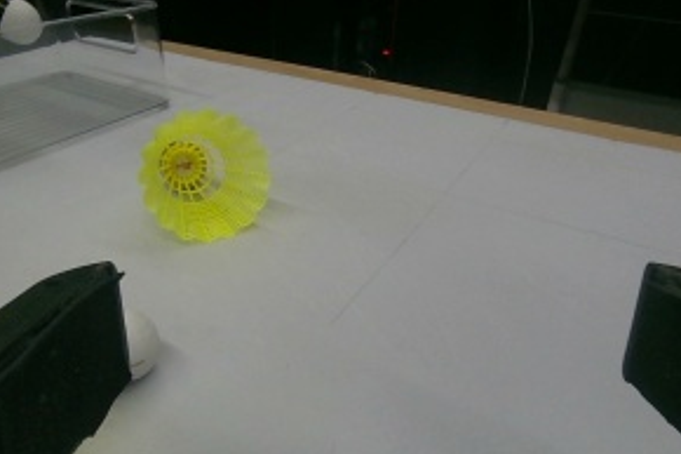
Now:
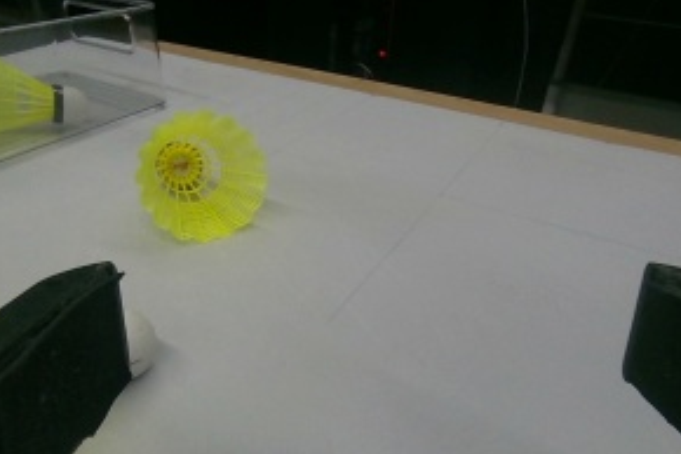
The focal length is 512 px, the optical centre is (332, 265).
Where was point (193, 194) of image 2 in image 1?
[196, 193]
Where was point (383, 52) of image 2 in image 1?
[387, 51]
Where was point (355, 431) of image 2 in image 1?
[360, 433]
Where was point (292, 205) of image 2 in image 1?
[296, 205]
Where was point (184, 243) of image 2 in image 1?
[187, 243]
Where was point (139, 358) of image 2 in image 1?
[142, 360]
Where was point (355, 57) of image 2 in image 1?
[359, 56]
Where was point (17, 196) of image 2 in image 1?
[20, 196]
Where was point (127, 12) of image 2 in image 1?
[129, 12]
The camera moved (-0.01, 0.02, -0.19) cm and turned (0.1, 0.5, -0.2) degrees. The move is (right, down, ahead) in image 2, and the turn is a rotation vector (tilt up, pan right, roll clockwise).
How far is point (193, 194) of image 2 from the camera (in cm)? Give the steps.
In image 1: (196, 193)
Lens distortion: small
With the camera's turn undone = (196, 193) rotated by (-0.1, -0.5, 0.2) degrees = (191, 193)
Parallax in x = 191 - 193 = -2 px, too small to triangulate
Depth by eye ≈ 26.5 cm
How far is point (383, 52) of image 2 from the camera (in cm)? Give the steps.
In image 1: (387, 51)
Lens distortion: small
With the camera's turn undone = (387, 51) rotated by (-0.1, -0.5, 0.2) degrees = (383, 52)
Parallax in x = 383 - 383 = 0 px, too small to triangulate
Depth by eye ≈ 179.8 cm
